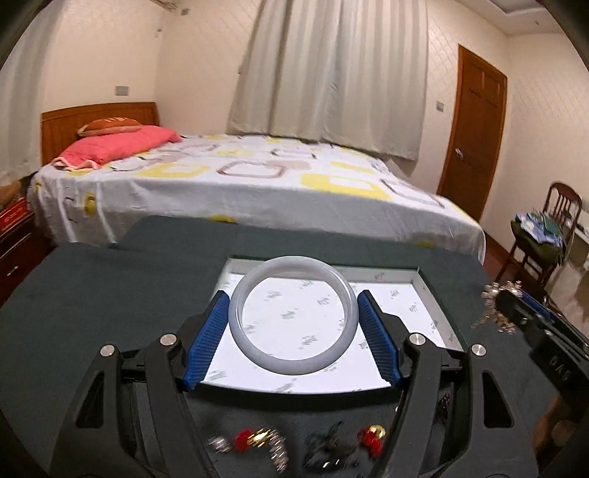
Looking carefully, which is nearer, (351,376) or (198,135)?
(351,376)

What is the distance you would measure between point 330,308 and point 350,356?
0.271 ft

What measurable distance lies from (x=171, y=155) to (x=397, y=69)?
1.869 m

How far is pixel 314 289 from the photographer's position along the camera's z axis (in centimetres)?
34.3

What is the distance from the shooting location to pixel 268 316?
0.287 m

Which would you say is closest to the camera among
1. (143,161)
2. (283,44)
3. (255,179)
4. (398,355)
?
(398,355)

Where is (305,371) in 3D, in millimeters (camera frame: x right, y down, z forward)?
(5, 63, 94)

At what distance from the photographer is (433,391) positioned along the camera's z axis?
1.74 inches

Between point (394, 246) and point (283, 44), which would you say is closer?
point (394, 246)

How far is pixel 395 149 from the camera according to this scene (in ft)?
5.710

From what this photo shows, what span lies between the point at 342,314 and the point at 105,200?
0.796 m

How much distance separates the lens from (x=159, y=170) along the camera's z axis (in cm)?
67.1

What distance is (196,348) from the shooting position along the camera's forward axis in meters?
0.067

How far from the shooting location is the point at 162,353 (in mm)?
59

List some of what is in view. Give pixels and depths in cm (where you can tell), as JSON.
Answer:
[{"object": "shallow white-lined tray", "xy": [423, 293], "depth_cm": 33.3}, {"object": "pale jade bangle", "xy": [295, 364]}, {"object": "chair", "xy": [529, 239]}, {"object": "bed", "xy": [239, 176], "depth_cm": 63.9}]

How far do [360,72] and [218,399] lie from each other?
2079mm

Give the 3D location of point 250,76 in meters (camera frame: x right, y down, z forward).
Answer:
(-0.368, -1.345, 1.516)

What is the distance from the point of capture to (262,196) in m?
0.567
